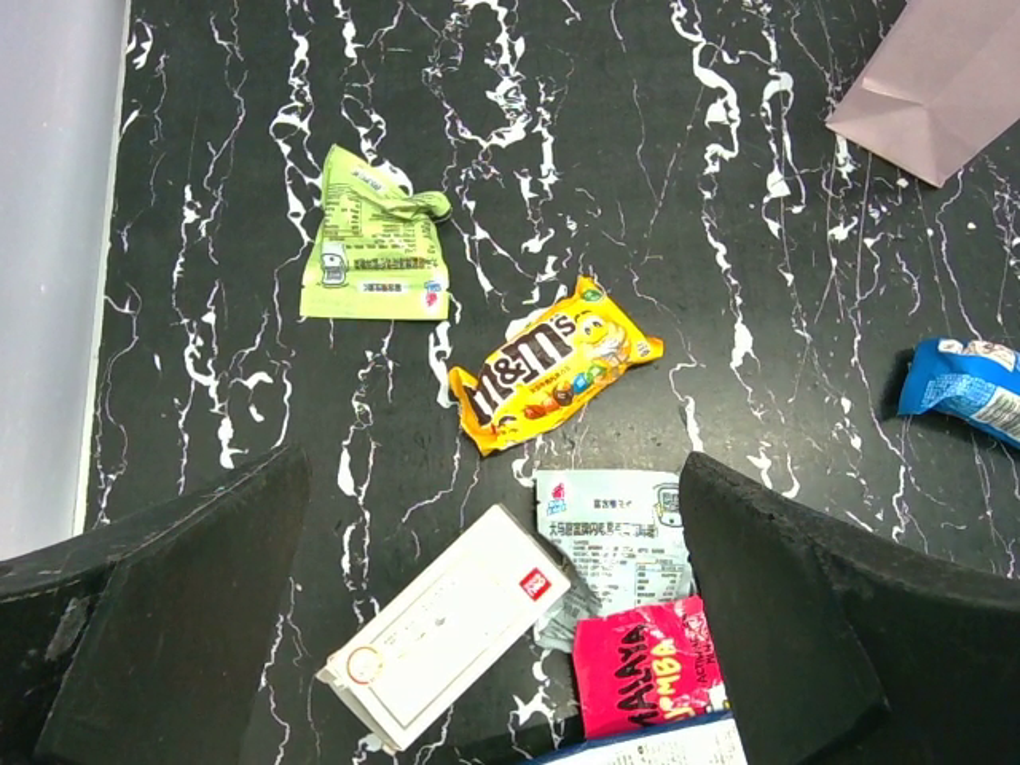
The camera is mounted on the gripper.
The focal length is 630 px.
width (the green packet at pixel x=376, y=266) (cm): 7.0
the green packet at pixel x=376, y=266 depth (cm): 36.7
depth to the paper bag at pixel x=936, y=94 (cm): 34.6
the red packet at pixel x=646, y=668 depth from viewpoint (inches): 12.2
